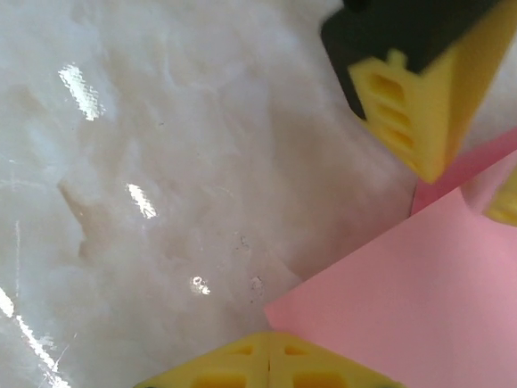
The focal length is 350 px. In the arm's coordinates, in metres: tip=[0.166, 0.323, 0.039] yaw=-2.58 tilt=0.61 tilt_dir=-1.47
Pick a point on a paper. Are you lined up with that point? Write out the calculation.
Paper: pixel (441, 305)
Spot straight below the gripper: (242, 325)
Offset right in the image ≈ 0.077 m
Offset up in the image ≈ 0.005 m
Image right, in the arm's axes = (cos(yaw), sin(yaw)) = (cos(-2.58), sin(-2.58)) = (-0.846, -0.533)
Image up, in the arm's axes = (-sin(yaw), cos(yaw)) = (0.533, -0.846)
Move = offset right * image right + offset up * image up = 0.077 * (-0.846, -0.533) + 0.005 * (0.533, -0.846) = (-0.062, -0.045) m
Goal = tip + move = (0.166, 0.323) + (-0.062, -0.045) = (0.104, 0.278) m
Length of the move = sqrt((-0.062)^2 + (-0.045)^2) = 0.077 m
Lined up (within 0.02 m)? 0.077 >= 0.02, so no
